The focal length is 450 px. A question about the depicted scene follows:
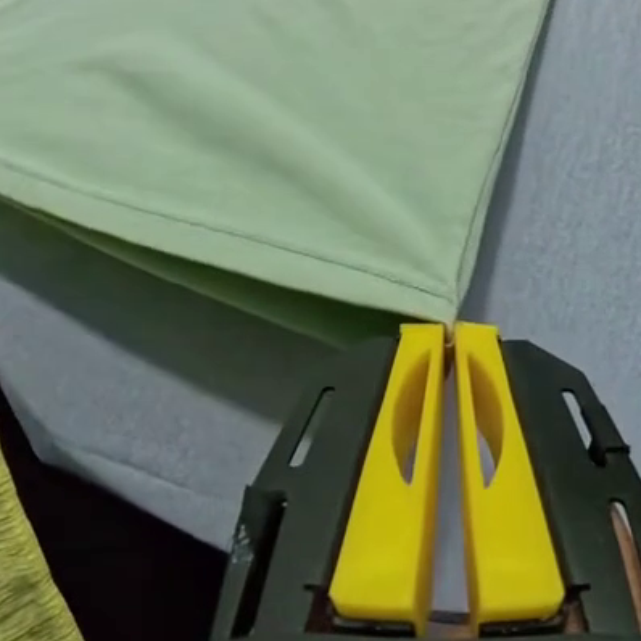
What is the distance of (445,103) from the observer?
30.6cm

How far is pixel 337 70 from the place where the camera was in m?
0.323

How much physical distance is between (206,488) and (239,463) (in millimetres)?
33

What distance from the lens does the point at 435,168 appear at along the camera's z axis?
29.1 centimetres

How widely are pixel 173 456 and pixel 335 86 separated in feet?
0.949

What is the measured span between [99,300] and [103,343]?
33 millimetres

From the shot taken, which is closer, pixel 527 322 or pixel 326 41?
pixel 527 322

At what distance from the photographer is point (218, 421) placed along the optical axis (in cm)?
30.5

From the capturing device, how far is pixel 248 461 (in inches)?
11.57

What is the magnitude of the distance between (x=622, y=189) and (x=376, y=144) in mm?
185

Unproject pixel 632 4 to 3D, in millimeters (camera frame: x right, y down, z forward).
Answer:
(272, -318, 304)

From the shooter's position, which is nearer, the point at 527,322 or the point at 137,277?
the point at 527,322

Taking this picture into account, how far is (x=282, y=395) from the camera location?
29.8 cm

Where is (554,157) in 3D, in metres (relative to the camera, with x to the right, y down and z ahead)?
(0.165, -0.124, 0.289)

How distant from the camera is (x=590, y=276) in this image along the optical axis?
0.882ft

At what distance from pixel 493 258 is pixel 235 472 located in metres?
0.223

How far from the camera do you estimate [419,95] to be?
0.310 metres

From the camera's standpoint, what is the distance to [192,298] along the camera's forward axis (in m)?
0.322

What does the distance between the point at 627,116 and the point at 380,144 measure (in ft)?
0.666

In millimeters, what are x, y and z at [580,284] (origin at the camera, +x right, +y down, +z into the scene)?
(173, -27, 269)
